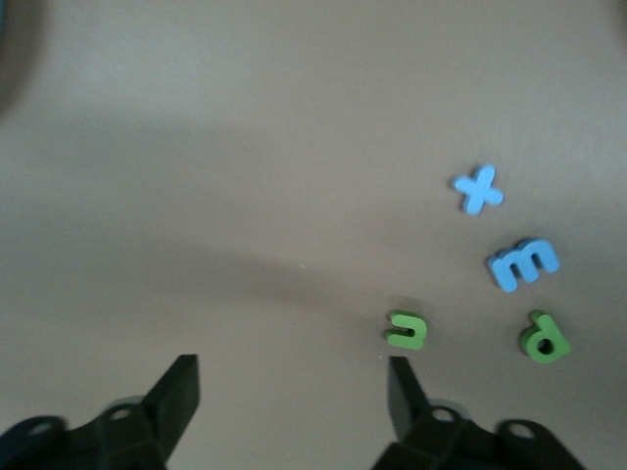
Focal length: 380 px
In the left-right direction, the small green letter @ (543, 340) is displaced from the claw by 16.1 centimeters right.
Seen from the camera, the small green letter @ (543, 340) lies at a depth of 25.0 centimeters.
